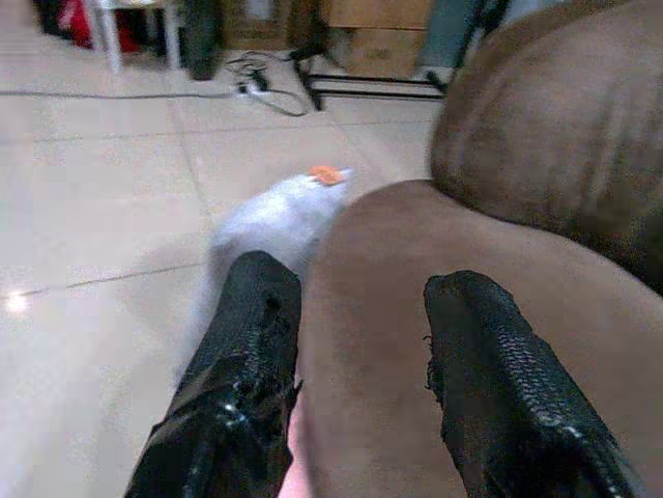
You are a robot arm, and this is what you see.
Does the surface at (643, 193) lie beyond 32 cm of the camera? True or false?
True
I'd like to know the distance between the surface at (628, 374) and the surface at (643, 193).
25.8 cm
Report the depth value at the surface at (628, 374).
42.9 cm
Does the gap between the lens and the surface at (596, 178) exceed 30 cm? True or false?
True
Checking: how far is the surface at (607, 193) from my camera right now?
57.0 cm
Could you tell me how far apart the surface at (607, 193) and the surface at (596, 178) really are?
2.7 cm
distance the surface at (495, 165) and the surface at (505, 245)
10.9 cm
